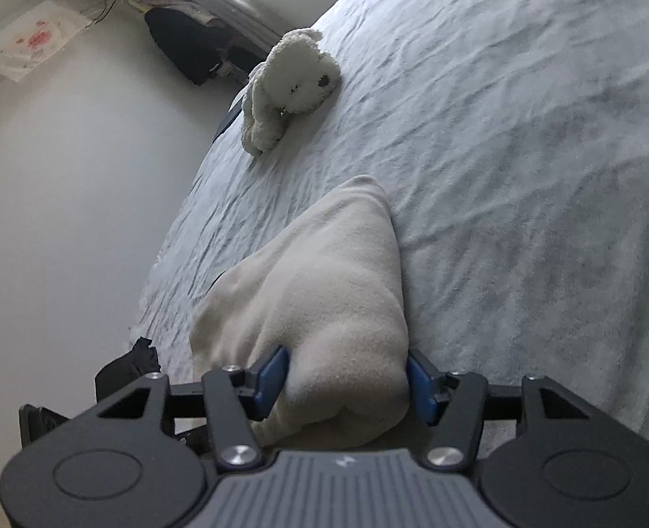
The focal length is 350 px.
Prompt: point (98, 137) further from lens than point (298, 41)
Write 1 for yes and 0 for no.
Response: 1

Prompt: Estimate how far from the lens point (230, 76) is. In cm, please. A rough figure will do. Don't use digits.
Response: two hundred forty-one centimetres

Prompt: Check if point (127, 60) is closer to camera than point (360, 70). Write 1 for yes and 0 for no.
Response: 0

Prompt: distance camera point (408, 26)
In cm, please. A rough figure will do. Don't use digits.
Response: forty-one centimetres

Prompt: Report the depth value at point (614, 246). In cm, please. A rough figure will do. Don't use digits.
Response: eleven centimetres

Prompt: In three-dimensional space, how far apart are point (98, 137) and point (298, 41)? In cm, please. A rough figure will do. Don't use digits.
Response: one hundred eighty-four centimetres

